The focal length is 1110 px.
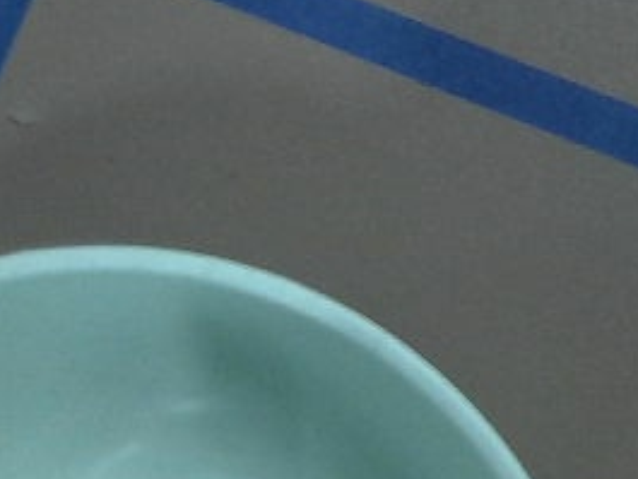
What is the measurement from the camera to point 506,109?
0.193 meters

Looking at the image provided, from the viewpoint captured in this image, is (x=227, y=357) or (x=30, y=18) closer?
(x=227, y=357)

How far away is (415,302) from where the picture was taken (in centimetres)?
19.7

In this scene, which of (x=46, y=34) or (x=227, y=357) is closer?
(x=227, y=357)

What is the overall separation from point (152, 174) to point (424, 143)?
0.159 ft

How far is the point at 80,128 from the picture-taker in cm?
20.5

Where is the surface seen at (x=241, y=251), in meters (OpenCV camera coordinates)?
(-0.013, 0.002, 0.201)

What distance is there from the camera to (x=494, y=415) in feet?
0.641

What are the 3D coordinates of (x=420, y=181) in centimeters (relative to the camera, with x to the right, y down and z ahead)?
(1.8, -1.0, 19.6)

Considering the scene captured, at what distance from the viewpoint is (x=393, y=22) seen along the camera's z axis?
7.69 inches

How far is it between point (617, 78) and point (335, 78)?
0.164 ft

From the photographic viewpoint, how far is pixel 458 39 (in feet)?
0.635

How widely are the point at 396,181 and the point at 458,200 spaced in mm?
12

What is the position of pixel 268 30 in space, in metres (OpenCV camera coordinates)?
(-0.009, -0.037, 0.199)

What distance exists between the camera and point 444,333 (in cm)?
19.6

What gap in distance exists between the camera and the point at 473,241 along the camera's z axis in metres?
0.195

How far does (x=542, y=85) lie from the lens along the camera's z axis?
191mm

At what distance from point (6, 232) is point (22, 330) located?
0.122 feet

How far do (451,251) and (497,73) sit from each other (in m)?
0.032

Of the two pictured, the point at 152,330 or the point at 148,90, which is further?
the point at 148,90
